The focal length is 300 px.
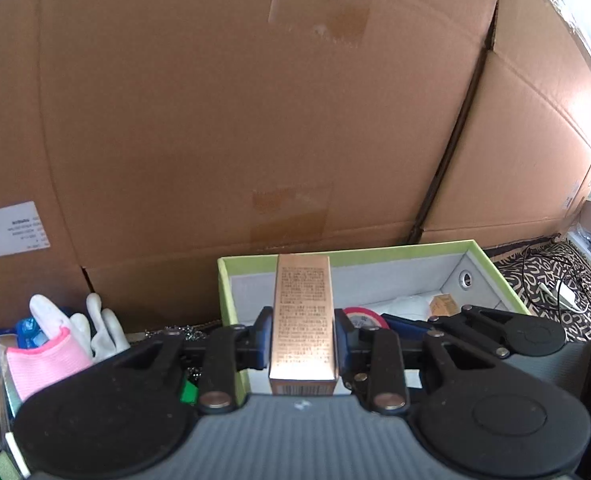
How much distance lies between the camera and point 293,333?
125 millimetres

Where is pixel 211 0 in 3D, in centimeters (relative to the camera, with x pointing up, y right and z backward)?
(13.0, -4.7, -11.8)

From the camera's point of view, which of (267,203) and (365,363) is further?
(267,203)

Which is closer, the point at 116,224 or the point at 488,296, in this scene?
the point at 116,224

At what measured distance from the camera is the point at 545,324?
130mm

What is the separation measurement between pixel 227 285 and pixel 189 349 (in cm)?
11.7

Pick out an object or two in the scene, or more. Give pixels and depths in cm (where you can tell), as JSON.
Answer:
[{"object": "tall copper-coloured printed carton", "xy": [303, 323], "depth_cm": 12.9}, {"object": "pink cloth", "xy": [42, 363]}]

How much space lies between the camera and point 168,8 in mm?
111

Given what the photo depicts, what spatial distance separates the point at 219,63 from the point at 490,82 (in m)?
0.255

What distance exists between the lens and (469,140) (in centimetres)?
25.9

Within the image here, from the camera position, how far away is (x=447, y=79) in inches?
8.17

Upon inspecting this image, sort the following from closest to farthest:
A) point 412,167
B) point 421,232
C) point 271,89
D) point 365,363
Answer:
point 365,363, point 271,89, point 412,167, point 421,232

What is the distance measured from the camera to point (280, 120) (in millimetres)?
185

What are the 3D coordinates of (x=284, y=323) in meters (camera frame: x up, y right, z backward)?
(-0.037, -0.005, -0.130)

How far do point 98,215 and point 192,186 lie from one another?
0.071m

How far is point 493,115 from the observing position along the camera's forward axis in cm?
24.7

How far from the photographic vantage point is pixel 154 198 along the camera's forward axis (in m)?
0.184

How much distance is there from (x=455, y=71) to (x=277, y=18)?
6.64 inches
